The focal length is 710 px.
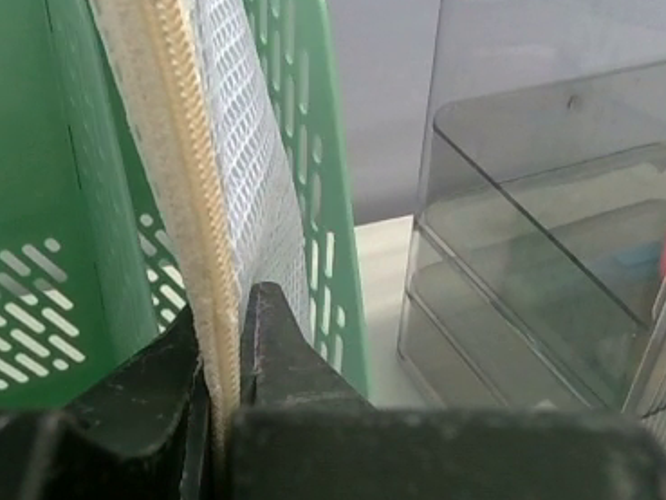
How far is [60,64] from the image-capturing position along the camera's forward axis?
0.26 meters

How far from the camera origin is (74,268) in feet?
1.06

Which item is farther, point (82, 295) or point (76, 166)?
point (82, 295)

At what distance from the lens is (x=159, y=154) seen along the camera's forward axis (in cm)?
7.5

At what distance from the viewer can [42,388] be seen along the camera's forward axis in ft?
1.16

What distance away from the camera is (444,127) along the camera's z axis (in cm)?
35.4

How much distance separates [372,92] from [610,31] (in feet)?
1.00

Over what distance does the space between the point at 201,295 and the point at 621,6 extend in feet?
0.68

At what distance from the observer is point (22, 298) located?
12.58 inches

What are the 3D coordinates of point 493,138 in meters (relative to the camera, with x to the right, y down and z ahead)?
(0.071, -0.050, 0.320)

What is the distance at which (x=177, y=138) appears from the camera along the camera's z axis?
0.07 metres

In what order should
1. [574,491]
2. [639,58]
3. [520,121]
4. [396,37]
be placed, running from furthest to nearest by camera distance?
[396,37], [520,121], [639,58], [574,491]

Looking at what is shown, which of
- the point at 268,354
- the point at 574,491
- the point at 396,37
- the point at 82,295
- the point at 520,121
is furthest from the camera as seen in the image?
the point at 396,37

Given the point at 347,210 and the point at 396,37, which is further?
the point at 396,37

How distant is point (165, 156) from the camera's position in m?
0.07

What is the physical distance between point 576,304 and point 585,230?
0.03 metres

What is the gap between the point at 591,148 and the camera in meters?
0.27

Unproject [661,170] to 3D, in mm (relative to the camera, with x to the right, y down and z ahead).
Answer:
(107, -26, 240)

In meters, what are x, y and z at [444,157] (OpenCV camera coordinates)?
(0.055, -0.046, 0.360)

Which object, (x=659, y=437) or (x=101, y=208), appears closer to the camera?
(x=101, y=208)

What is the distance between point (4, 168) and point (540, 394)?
0.837ft

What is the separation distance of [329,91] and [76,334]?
7.73 inches

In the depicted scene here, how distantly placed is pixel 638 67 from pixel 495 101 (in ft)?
0.26
